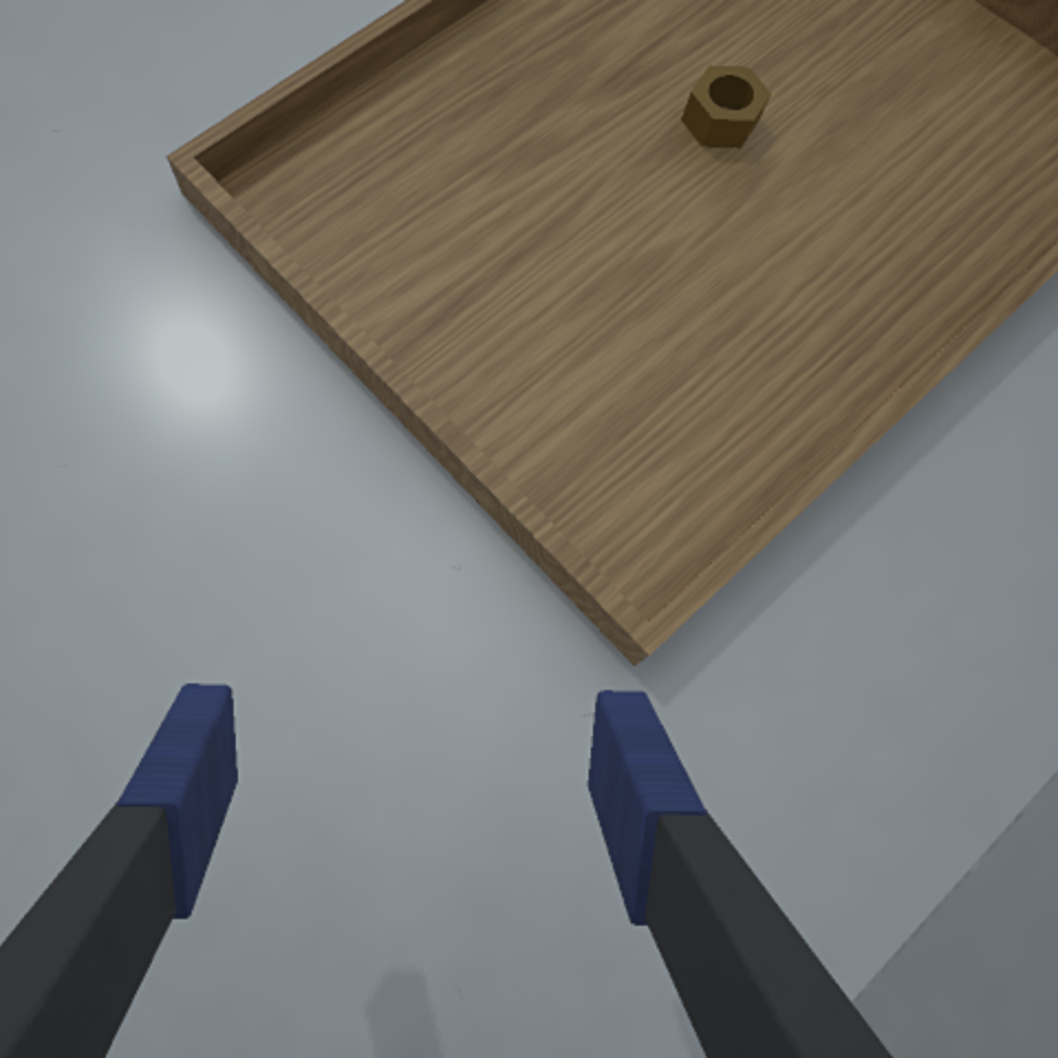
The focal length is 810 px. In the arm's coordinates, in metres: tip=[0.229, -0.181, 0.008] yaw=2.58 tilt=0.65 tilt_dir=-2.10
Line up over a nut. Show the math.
Nut: pixel (732, 95)
Going straight down, the gripper lands at: (420, 759)
Error right in the picture ~ 0.117 m
Error up in the picture ~ 0.245 m
Picture right, in the arm's axes = (cos(yaw), sin(yaw)) = (cos(2.58), sin(2.58)) = (-0.846, 0.533)
Picture up, in the arm's axes = (-sin(yaw), cos(yaw)) = (-0.533, -0.846)
Move = error right * picture right + error up * picture up = 0.117 * (-0.846, 0.533) + 0.245 * (-0.533, -0.846) = (-0.230, -0.145) m
New position = tip + move = (0.229, -0.181) + (-0.230, -0.145) = (-0.001, -0.326) m
Distance to move = sqrt((-0.230)**2 + (-0.145)**2) = 0.272 m
Lined up before the move (within 0.02 m)? 0.272 >= 0.02, so no
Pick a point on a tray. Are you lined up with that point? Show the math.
Tray: pixel (662, 254)
Going straight down, the gripper lands at: (420, 759)
Error right in the picture ~ 0.086 m
Error up in the picture ~ 0.177 m
Picture right, in the arm's axes = (cos(yaw), sin(yaw)) = (cos(2.58), sin(2.58)) = (-0.846, 0.533)
Picture up, in the arm's axes = (-sin(yaw), cos(yaw)) = (-0.533, -0.846)
Move = error right * picture right + error up * picture up = 0.086 * (-0.846, 0.533) + 0.177 * (-0.533, -0.846) = (-0.167, -0.104) m
New position = tip + move = (0.229, -0.181) + (-0.167, -0.104) = (0.062, -0.285) m
Distance to move = sqrt((-0.167)**2 + (-0.104)**2) = 0.197 m
Lined up (within 0.02 m)? 0.197 >= 0.02, so no
